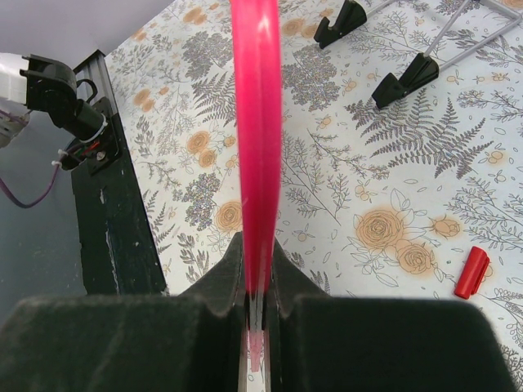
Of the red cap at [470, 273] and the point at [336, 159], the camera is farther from the point at [336, 159].
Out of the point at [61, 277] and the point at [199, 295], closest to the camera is the point at [199, 295].
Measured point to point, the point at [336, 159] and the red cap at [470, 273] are 0.172 m apart.
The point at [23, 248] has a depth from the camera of 0.547 m.
